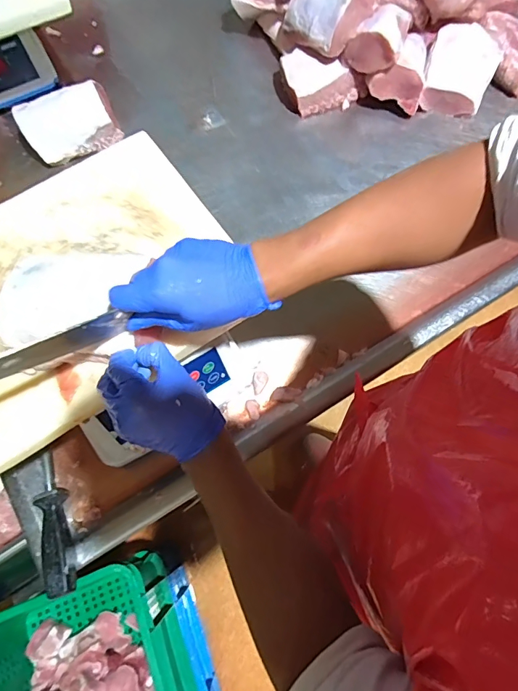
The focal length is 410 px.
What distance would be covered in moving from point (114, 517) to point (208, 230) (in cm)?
40.2

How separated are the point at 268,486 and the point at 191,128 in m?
1.054

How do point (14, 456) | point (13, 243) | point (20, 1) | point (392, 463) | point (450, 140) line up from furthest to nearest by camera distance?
point (450, 140)
point (20, 1)
point (13, 243)
point (14, 456)
point (392, 463)

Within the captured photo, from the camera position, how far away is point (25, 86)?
2.658 ft

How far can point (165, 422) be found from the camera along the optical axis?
14.43 inches

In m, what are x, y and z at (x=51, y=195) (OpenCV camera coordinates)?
(-0.267, -0.193, 0.537)

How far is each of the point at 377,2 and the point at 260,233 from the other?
507 millimetres

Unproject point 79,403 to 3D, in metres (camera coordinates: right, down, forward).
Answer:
(-0.188, 0.062, 0.432)

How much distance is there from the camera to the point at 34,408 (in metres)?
0.441

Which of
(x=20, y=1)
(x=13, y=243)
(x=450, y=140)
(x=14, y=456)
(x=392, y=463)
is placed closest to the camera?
(x=392, y=463)

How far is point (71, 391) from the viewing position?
436 mm

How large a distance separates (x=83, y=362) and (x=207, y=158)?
51.3cm

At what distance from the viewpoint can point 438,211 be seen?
1.091 feet

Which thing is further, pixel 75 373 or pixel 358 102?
pixel 358 102

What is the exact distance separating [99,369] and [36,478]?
0.242 m

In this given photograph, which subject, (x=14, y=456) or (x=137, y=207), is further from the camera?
(x=137, y=207)

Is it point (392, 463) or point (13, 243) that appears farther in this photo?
point (13, 243)

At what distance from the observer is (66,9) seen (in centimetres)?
68.4

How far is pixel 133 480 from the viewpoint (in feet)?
1.937

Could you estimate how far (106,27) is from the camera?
94.3 centimetres

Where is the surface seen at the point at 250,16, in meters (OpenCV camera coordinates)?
(-0.017, -0.697, 0.885)

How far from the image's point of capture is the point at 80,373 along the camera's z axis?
44.2 cm

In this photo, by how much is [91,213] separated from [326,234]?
0.330 metres
